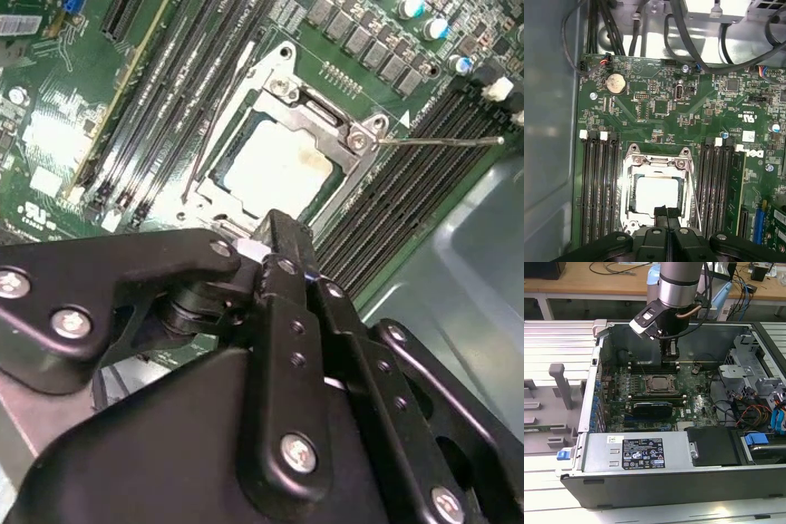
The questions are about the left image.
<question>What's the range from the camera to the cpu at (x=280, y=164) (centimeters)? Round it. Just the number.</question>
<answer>22</answer>
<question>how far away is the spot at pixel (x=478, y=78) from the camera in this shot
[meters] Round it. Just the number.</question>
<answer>0.19</answer>
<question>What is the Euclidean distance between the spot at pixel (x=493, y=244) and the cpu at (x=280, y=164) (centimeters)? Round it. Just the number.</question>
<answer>11</answer>
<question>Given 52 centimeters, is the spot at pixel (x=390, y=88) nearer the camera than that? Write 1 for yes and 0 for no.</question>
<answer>1</answer>
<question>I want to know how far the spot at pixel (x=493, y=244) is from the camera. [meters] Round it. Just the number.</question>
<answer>0.21</answer>
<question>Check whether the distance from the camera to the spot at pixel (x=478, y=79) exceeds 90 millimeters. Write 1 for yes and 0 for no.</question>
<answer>1</answer>
